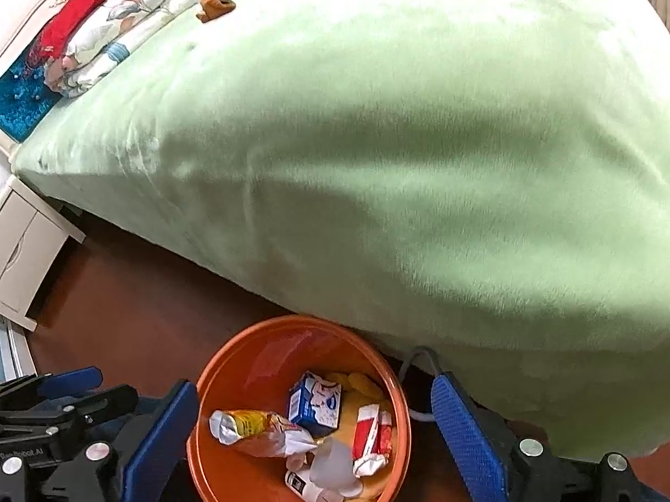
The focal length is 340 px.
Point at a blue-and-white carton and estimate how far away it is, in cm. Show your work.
Location: (315, 403)
Opposite edges: (289, 402), (340, 407)
Apparent span = √((340 − 289)² + (407 − 402)²) = 51 px
Physical span ≈ 6.8 cm
Distance = focal length × physical span / apparent span = 340 × 6.8 / 51 = 45.3 cm
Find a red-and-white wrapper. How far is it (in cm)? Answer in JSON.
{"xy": [370, 431], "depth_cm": 36.0}
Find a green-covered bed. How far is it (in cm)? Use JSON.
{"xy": [422, 132], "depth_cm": 11.0}
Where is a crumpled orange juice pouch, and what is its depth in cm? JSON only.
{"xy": [258, 428], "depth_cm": 33.8}
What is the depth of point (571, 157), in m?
0.083
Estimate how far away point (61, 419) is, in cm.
12.7
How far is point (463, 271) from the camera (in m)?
0.122
